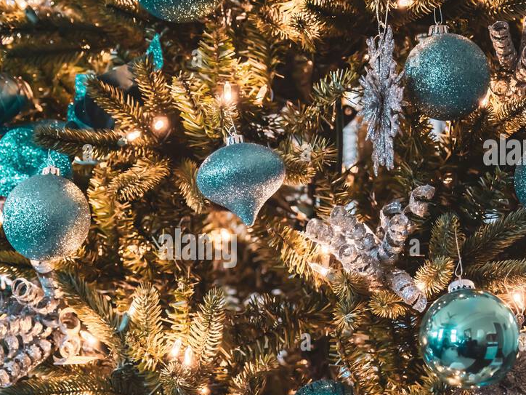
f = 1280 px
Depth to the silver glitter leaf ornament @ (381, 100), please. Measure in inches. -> 42.7
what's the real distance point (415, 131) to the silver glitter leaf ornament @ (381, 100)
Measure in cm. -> 4.7
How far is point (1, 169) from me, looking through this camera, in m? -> 1.210
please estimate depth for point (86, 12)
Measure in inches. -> 47.8
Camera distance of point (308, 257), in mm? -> 1136
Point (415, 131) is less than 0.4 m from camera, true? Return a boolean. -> False
